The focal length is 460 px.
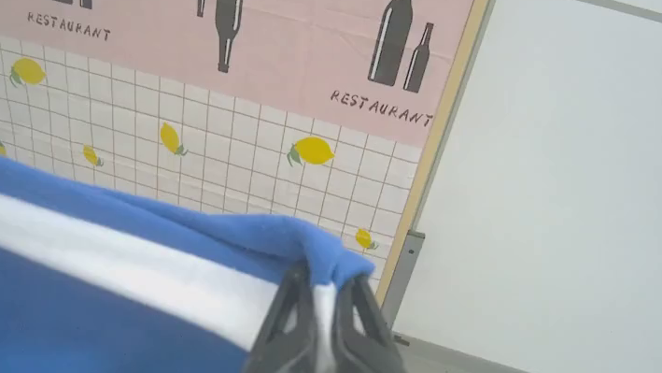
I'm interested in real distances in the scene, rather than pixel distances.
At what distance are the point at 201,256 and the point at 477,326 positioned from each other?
1.080m

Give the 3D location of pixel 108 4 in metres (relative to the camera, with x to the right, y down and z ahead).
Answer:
(-0.383, -0.314, 0.813)

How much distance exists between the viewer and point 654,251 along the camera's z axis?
37.21 inches

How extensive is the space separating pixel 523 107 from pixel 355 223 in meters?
0.383

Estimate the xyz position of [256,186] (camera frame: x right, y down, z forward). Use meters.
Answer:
(-0.140, 0.001, 0.884)

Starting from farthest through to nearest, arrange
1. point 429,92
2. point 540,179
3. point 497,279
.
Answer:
1. point 497,279
2. point 540,179
3. point 429,92

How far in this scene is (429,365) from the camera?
116.7 cm

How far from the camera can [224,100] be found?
0.837m

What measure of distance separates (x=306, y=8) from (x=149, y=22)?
0.279 metres

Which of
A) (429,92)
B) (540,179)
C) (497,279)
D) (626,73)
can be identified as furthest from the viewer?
(497,279)

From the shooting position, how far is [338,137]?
81.8 cm

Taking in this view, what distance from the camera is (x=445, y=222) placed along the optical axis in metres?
1.015

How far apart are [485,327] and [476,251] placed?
0.207m

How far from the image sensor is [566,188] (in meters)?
0.935

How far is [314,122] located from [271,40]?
15.1cm

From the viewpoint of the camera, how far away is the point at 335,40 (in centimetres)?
76.2

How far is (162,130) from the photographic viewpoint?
883 millimetres

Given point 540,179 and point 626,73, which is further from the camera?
point 540,179

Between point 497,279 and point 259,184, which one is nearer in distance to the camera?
point 259,184

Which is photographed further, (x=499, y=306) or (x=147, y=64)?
(x=499, y=306)

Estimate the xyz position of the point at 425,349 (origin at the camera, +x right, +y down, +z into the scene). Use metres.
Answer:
(0.244, 0.415, 1.153)

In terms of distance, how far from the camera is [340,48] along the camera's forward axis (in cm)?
76.5

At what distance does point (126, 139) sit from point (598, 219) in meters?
0.952
